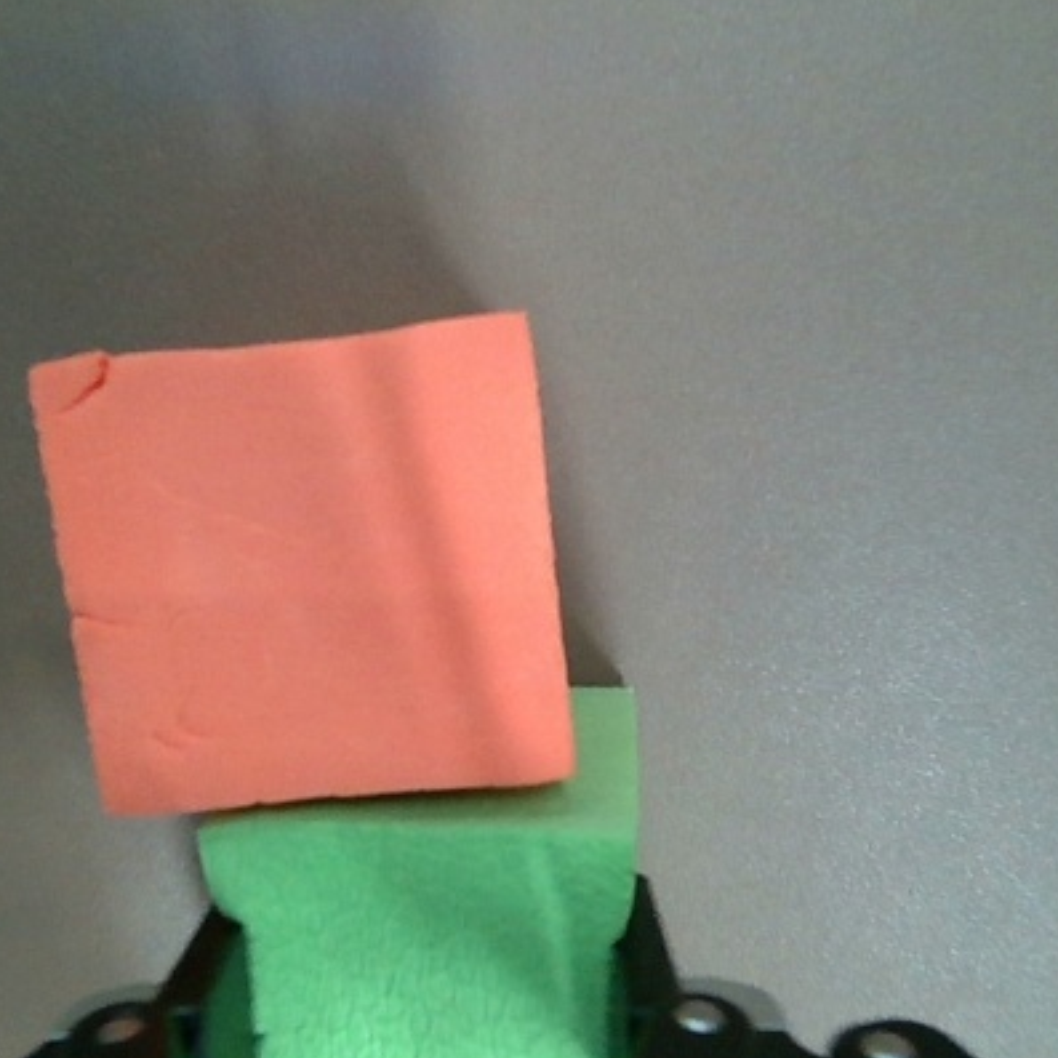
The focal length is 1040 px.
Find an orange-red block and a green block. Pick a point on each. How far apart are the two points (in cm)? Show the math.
Orange-red block: pixel (305, 529), depth ≈ 12.6 cm
Green block: pixel (430, 936), depth ≈ 12.9 cm
Gap across the image ≈ 5.3 cm
Depth gap = 12.9 - 12.6 = 0.3 cm
Total distance = √(gap across the image² + depth gap²) = √(5.3² + 0.3²) = 5.3 cm
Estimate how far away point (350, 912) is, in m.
0.130
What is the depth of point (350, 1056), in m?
0.132
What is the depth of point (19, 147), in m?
0.181
